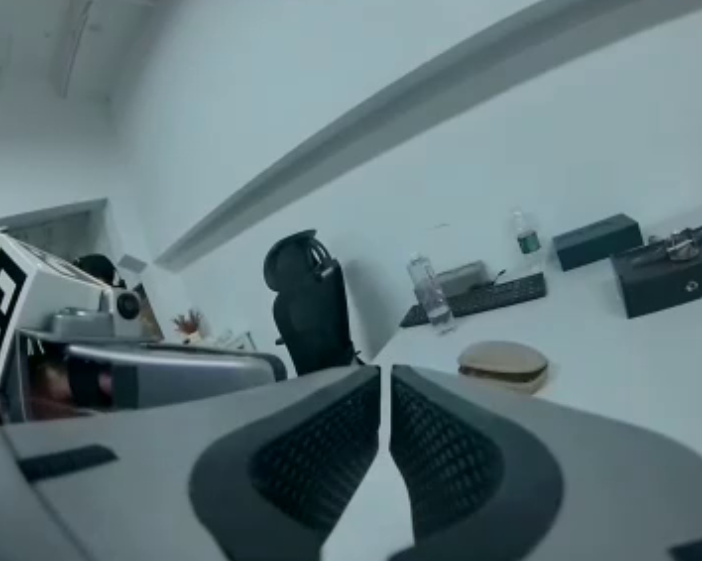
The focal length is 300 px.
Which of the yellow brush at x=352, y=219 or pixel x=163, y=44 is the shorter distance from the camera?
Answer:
Not in the image.
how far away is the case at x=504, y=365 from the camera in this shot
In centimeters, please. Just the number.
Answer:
43.3
